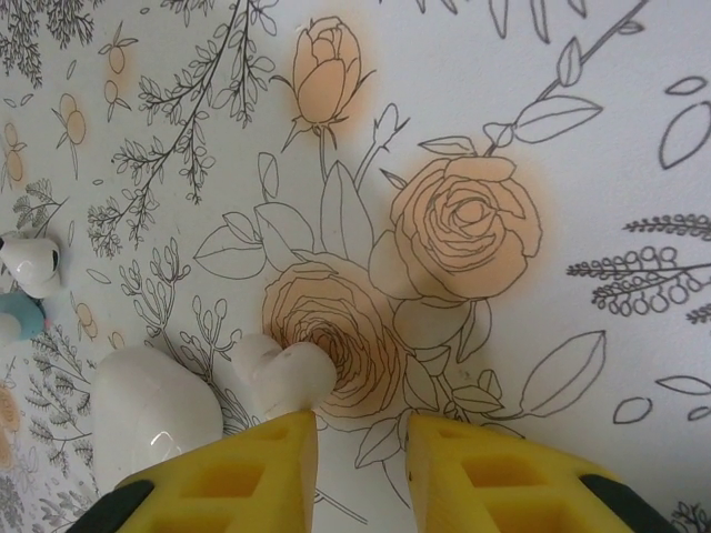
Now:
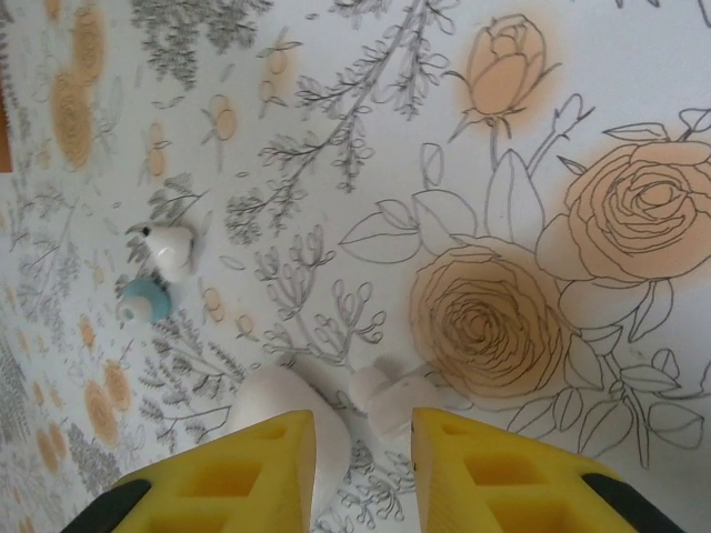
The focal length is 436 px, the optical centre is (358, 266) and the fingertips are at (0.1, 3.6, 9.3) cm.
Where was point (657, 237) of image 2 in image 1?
[473, 255]
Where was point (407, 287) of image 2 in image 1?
[258, 304]
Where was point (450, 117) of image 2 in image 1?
[280, 125]
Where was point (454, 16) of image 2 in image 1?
[276, 15]
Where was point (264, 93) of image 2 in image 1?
[109, 94]
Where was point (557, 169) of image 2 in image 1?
[380, 182]
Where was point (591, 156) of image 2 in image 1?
[410, 169]
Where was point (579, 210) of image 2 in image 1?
[403, 226]
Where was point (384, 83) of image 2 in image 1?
[219, 87]
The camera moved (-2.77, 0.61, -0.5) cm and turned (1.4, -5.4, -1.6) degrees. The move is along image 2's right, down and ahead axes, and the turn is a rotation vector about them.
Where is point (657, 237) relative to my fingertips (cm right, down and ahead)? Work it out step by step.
Match in image 1: (473, 255)
Lens distortion: small
Without the rotation = (473, 255) rotated by (-1.4, 5.4, 1.6) degrees = (518, 269)
Disparity in x = 518 - 657 = -139 px
Pixels from centre = 518 - 358 = 160 px
Depth = (focal length * move right - pixels from centre * move ahead) / disparity = (436 * (-2.77) - 160 * (-0.5)) / (-139) = (-1207.72 - (-80)) / (-139) = -1127.72 / (-139) = 8.1 cm
Right of the camera = (x - centre x) * depth / focal length = (657 - 358) * 8.1 / 436 = 5.6 cm
Down from the camera = (y - centre y) * depth / focal length = (237 - 266) * 8.1 / 436 = -0.5 cm
Offset = (right, down, depth) - fingertips = (5.6, -0.5, 8.1) - (0.1, 3.6, 9.3) = (5.5, -4.1, -1.2) cm
Would closing now pinch that exact spot? no
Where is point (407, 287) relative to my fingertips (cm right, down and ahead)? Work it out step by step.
Match in image 1: (258, 304)
Lens distortion: small
Without the rotation = (258, 304) rotated by (-1.4, 5.4, 1.6) degrees = (299, 312)
Disparity in x = 299 - 407 = -108 px
Pixels from centre = 299 - 358 = -59 px
Depth = (focal length * move right - pixels from centre * move ahead) / disparity = (436 * (-2.77) - (-59) * (-0.5)) / (-108) = (-1207.72 - 29.5) / (-108) = -1237.22 / (-108) = 11.5 cm
Right of the camera = (x - centre x) * depth / focal length = (407 - 358) * 11.5 / 436 = 1.3 cm
Down from the camera = (y - centre y) * depth / focal length = (287 - 266) * 11.5 / 436 = 0.6 cm
Offset = (right, down, depth) - fingertips = (1.3, 0.6, 11.5) - (0.1, 3.6, 9.3) = (1.2, -3.0, 2.2) cm
Would closing now pinch that exact spot? no
